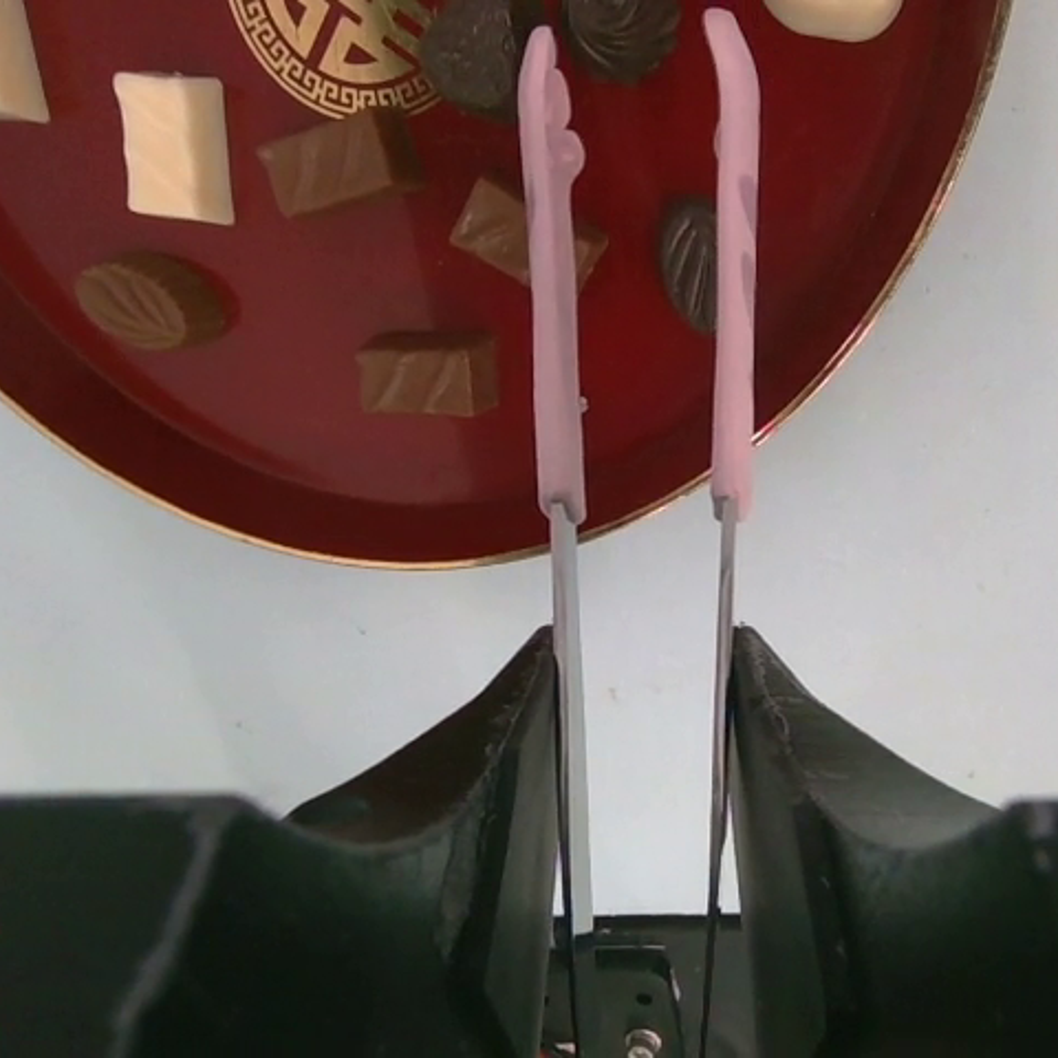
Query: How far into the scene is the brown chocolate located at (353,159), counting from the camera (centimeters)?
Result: 21.0
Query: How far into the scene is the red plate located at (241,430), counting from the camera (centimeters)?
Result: 26.0
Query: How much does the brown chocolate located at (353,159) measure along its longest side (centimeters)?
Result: 3.6
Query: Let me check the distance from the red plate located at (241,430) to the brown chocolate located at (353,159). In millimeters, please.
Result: 94
